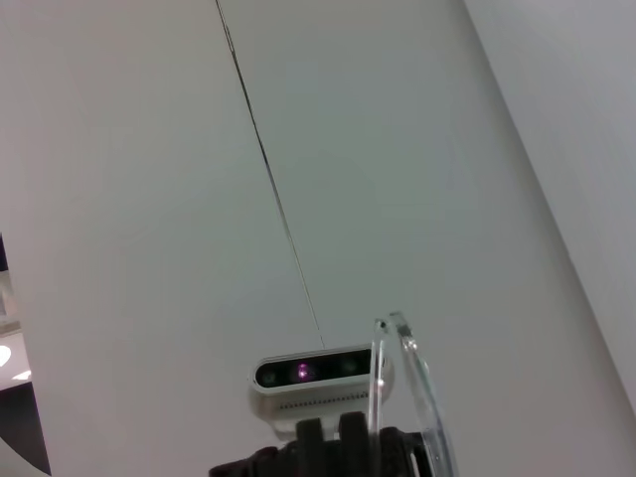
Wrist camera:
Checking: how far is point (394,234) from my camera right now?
Its depth is about 80.5 centimeters.

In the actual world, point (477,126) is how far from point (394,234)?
Around 19.0 centimeters.

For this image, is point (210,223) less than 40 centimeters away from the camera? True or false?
false

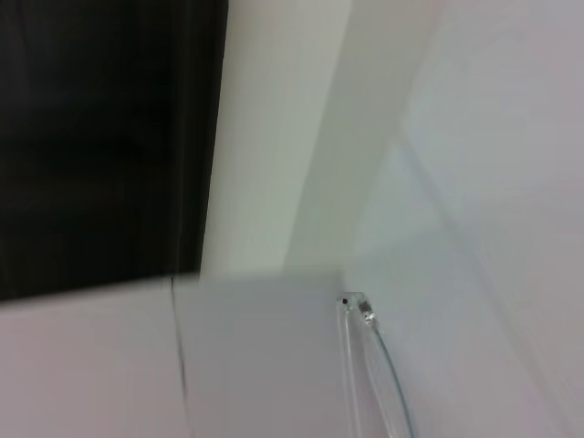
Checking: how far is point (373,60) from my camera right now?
Its depth is about 91.5 centimeters.

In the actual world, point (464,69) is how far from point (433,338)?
Around 36.9 centimeters.

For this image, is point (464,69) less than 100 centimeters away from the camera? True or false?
true

